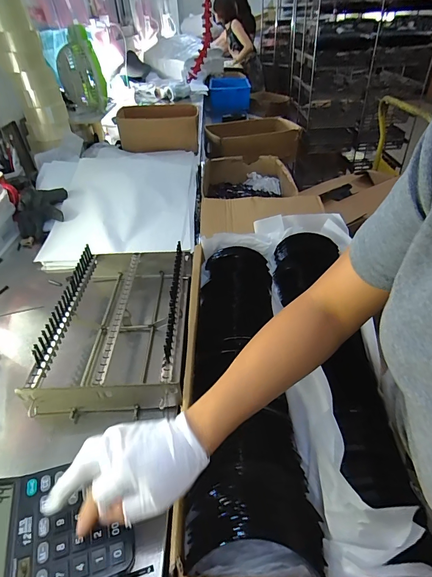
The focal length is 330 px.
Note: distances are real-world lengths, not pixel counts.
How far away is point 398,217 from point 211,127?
1.45 meters

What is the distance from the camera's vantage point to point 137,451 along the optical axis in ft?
1.04

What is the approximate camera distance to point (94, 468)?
0.32 metres

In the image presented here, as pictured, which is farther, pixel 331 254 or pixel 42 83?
pixel 42 83

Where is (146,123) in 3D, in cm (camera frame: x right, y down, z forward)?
(-24.4, -57.8, 116.2)

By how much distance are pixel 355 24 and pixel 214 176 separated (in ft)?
4.86

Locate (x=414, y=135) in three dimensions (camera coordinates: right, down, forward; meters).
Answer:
(1.260, -0.970, 2.107)

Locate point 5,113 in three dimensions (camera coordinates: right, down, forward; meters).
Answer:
(-0.648, -0.537, 1.023)

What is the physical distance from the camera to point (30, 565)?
0.31m

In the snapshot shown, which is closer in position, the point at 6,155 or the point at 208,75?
the point at 6,155

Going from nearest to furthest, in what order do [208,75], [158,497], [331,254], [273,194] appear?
[158,497] → [331,254] → [273,194] → [208,75]

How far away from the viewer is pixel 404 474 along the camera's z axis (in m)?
0.41

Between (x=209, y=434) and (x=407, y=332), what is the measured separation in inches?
8.20

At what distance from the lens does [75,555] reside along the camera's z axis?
32.0 centimetres

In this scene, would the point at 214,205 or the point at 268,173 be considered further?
the point at 268,173

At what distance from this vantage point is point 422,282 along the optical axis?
0.24 m

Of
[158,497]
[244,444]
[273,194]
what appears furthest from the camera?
[273,194]

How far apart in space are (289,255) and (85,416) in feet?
1.55

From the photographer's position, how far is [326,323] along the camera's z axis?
35.9cm

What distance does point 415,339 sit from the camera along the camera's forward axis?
0.24 metres

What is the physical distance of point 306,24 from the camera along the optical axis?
2024mm

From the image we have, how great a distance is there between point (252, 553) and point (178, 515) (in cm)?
8.9

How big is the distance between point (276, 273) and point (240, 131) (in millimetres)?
1163
